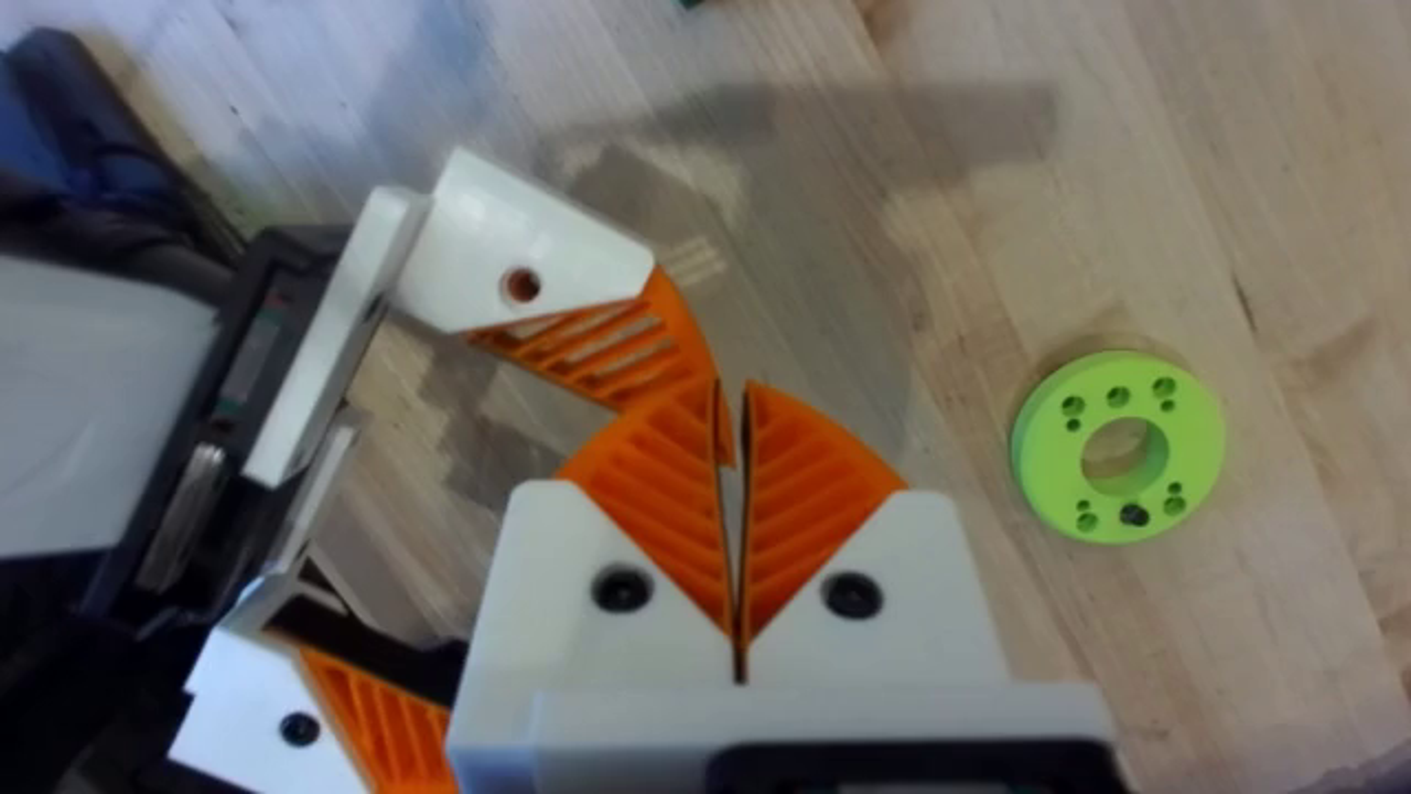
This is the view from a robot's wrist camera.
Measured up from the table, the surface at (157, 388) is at 19.7 centimetres.
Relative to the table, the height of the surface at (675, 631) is 28.0 centimetres.
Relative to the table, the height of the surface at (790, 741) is 29.6 centimetres.
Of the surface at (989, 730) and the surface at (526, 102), the surface at (526, 102) is lower.
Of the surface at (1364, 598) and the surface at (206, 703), the surface at (1364, 598) is lower.
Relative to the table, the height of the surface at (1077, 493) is 2.0 centimetres.
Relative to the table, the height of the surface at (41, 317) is 21.6 centimetres.
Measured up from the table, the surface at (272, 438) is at 19.5 centimetres.
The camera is 35.6 centimetres above the table.
